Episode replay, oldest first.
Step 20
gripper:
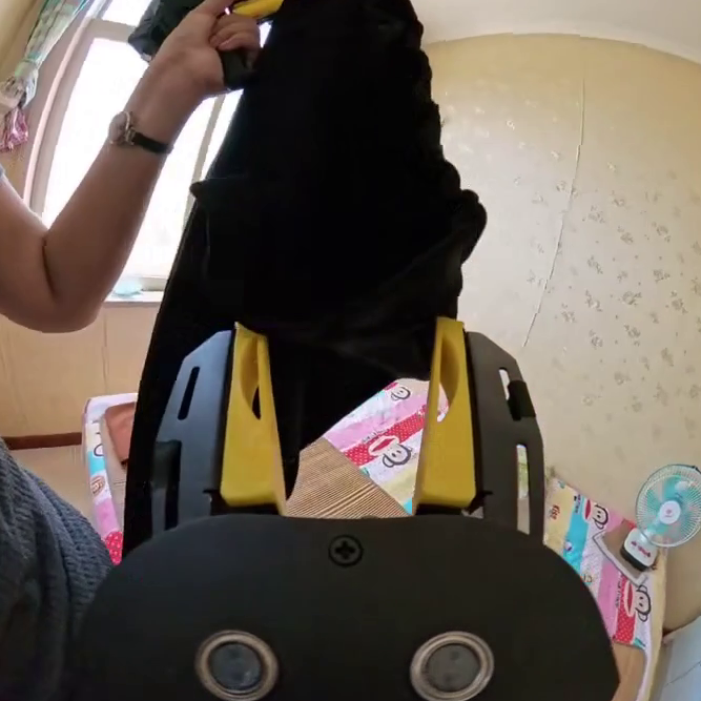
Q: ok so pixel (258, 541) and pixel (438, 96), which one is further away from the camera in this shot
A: Pixel (438, 96) is the farther one.
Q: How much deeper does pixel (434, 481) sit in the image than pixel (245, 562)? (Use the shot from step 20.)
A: by 2.1 cm
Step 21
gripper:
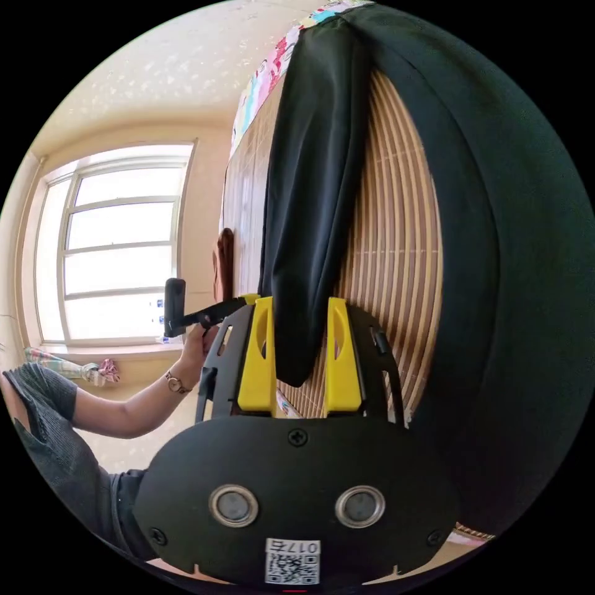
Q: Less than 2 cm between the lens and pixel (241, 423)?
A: No.
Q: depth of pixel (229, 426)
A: I'd estimate 4.6 cm.
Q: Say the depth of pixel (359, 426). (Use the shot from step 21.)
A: Close to 4.6 cm.
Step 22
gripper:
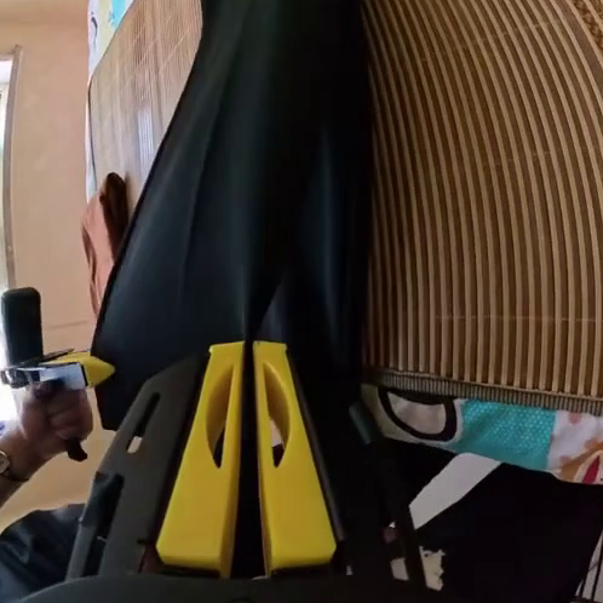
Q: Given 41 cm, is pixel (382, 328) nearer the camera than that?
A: Yes.
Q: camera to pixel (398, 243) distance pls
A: Roughly 19.0 cm.
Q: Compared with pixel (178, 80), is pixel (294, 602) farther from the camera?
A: No.
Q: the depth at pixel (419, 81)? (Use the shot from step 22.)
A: Pixel (419, 81) sits about 16.6 cm away.
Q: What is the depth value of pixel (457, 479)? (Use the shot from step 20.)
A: Roughly 6.6 cm.
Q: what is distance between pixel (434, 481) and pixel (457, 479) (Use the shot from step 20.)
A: approx 0.6 cm
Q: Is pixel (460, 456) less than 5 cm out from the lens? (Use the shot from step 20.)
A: No.
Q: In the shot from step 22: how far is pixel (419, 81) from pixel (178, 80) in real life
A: Estimated: 34.3 cm.
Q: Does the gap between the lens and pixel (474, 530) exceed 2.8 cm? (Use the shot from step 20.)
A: Yes.
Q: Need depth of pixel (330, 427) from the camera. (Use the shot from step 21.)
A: It's roughly 4.6 cm from the lens.
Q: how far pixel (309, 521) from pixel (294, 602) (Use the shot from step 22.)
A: About 2.1 cm, straight-line.
